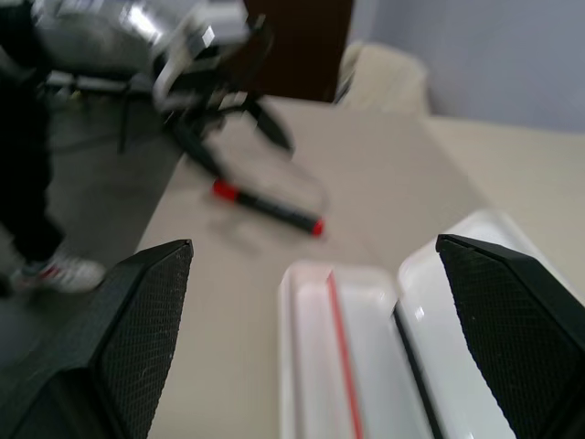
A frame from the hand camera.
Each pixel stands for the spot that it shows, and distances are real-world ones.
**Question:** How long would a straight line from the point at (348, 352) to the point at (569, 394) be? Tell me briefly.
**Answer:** Straight line: 0.197 m.

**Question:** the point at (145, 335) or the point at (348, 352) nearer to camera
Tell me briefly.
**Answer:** Going with the point at (145, 335).

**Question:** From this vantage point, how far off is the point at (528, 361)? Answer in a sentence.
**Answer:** That's 0.066 m.

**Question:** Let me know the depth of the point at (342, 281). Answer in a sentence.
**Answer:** I'd estimate 0.283 m.

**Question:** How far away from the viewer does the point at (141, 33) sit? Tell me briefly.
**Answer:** 0.291 m.

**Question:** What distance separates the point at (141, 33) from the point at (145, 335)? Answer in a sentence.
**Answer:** It comes to 0.296 m.

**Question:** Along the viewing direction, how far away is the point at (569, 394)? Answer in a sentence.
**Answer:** The depth is 0.057 m.

